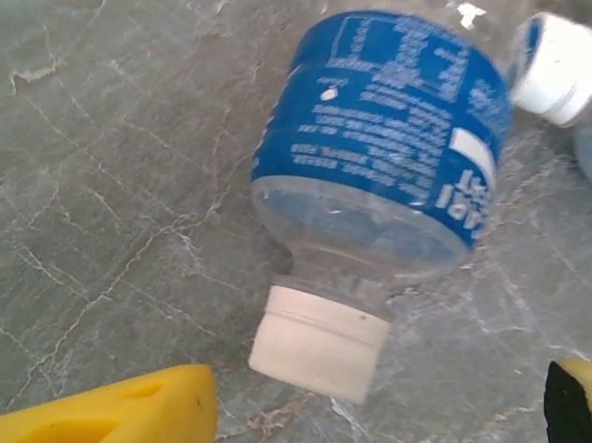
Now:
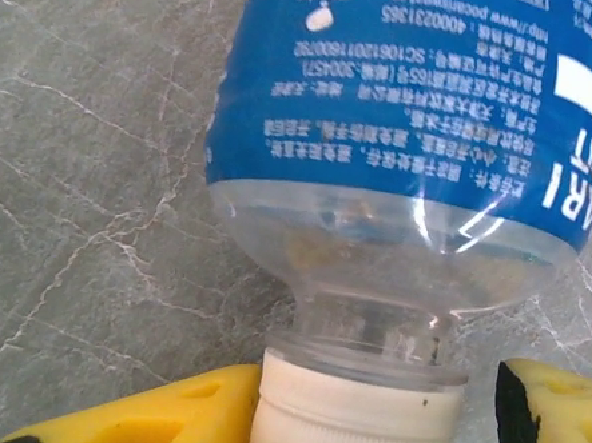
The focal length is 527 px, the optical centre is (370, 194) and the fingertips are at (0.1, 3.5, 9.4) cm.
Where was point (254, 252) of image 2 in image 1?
[274, 224]
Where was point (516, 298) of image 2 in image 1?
[430, 269]
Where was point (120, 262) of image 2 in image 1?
[180, 247]
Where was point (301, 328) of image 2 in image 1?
[296, 275]
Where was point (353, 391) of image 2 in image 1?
[320, 303]
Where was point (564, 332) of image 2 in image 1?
[489, 322]
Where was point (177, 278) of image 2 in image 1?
[217, 260]
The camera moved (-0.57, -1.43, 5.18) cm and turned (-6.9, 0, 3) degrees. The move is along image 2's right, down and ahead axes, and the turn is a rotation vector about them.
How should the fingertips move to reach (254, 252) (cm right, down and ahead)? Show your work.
Match in image 1: (274, 224)
Lens distortion: small
Without the rotation = (274, 224) rotated by (6.9, 0, -3) degrees = (274, 165)
Shift in y = 165 − 252 = -87 px
Pixels from centre = 165 − 194 = -29 px
Depth = (focal length × move down − pixels from centre × move ahead) ÷ shift = (527 × (-1.43) − (-29) × 5.18) ÷ (-87) = (-753.61 − (-150.22)) ÷ (-87) = -603.39 ÷ (-87) = 6.9 cm
Right of the camera = (x − centre x) × depth ÷ focal length = (254 − 370) × 6.9 ÷ 527 = -1.5 cm
Down from the camera = (y − centre y) × depth ÷ focal length = (252 − 194) × 6.9 ÷ 527 = 0.8 cm
Offset = (right, down, depth) − fingertips = (-1.5, 0.8, 6.9) − (0.1, 3.5, 9.4) = (-1.6, -2.7, -2.5) cm
Between the fingers? no
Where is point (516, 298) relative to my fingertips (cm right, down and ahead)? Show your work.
Match in image 1: (430, 269)
Lens distortion: small
Without the rotation = (430, 269) rotated by (6.9, 0, -3) degrees = (432, 202)
Shift in y = 202 − 298 = -96 px
Pixels from centre = 202 − 194 = 8 px
Depth = (focal length × move down − pixels from centre × move ahead) ÷ shift = (527 × (-1.43) − 8 × 5.18) ÷ (-96) = (-753.61 − 41.44) ÷ (-96) = -795.05 ÷ (-96) = 8.3 cm
Right of the camera = (x − centre x) × depth ÷ focal length = (516 − 370) × 8.3 ÷ 527 = 2.3 cm
Down from the camera = (y − centre y) × depth ÷ focal length = (298 − 194) × 8.3 ÷ 527 = 1.6 cm
Offset = (right, down, depth) − fingertips = (2.3, 1.6, 8.3) − (0.1, 3.5, 9.4) = (2.2, -1.9, -1.1) cm
Between the fingers? no
